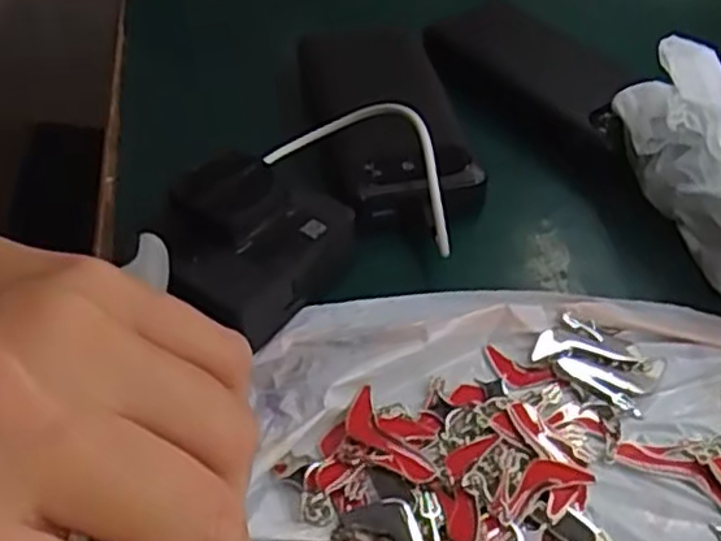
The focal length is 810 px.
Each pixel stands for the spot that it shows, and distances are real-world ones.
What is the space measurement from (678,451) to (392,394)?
0.371 feet

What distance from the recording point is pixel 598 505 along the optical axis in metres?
0.296

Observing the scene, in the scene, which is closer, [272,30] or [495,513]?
[495,513]

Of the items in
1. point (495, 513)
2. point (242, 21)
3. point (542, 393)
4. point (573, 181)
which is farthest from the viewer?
point (242, 21)

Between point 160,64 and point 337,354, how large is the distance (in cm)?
66.8

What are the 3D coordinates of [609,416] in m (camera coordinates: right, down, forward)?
(0.099, 0.058, 0.320)

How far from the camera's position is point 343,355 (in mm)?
335

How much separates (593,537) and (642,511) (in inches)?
0.93

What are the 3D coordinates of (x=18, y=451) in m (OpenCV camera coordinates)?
(-0.052, 0.027, 0.128)

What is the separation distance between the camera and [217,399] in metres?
0.172

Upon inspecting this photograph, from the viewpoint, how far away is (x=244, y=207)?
35.0 cm

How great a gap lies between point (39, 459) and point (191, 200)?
222 millimetres

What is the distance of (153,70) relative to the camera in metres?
0.922

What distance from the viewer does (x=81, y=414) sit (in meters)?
0.140

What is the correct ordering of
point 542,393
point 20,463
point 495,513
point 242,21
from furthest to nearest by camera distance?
point 242,21
point 542,393
point 495,513
point 20,463

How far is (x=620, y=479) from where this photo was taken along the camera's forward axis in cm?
30.4

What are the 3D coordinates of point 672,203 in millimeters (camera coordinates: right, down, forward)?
(151, -32, 384)

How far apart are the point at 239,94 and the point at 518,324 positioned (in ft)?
2.359

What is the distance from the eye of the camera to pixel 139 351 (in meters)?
0.160

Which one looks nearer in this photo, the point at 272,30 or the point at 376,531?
the point at 376,531

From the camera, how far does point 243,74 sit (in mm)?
960

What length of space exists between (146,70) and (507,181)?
21.91 inches
